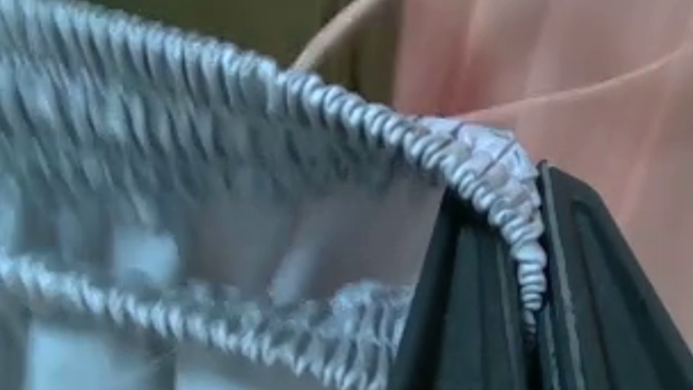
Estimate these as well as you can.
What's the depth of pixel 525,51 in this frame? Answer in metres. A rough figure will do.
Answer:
0.65m
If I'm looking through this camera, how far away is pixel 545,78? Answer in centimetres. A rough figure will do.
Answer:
65cm
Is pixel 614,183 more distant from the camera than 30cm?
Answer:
yes
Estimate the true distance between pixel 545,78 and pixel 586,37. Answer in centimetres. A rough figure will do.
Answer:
5cm
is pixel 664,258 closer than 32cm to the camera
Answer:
no
